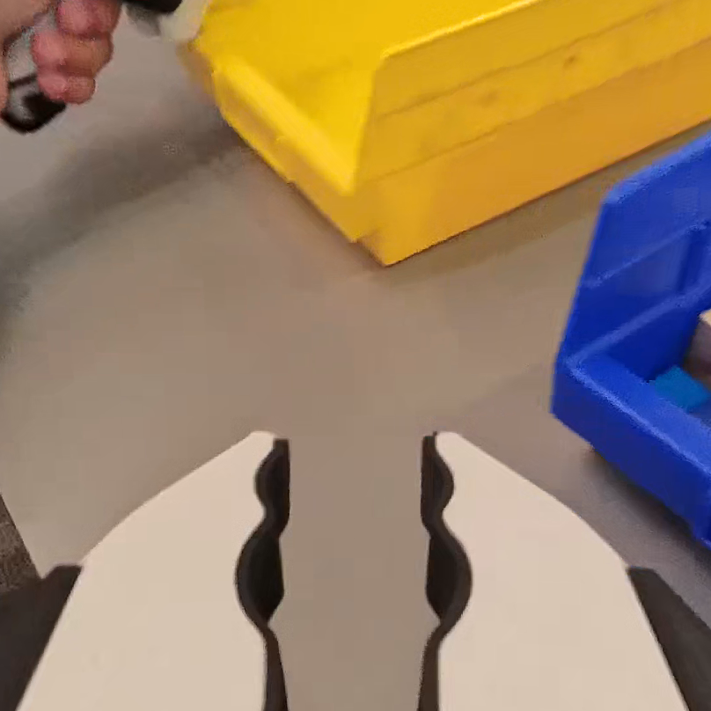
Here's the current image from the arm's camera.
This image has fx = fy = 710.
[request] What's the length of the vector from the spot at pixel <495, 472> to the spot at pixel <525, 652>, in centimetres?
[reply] About 3.8 cm apart.
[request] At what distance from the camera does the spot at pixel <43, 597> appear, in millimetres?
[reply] It's 83 mm away.
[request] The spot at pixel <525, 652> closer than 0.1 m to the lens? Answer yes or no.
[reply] Yes
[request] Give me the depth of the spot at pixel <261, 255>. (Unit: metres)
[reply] Approximately 0.372 m.
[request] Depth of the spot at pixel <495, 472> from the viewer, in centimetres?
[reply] It's about 11.1 cm away.
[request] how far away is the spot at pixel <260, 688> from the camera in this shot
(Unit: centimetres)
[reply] Looks like 7.0 cm.
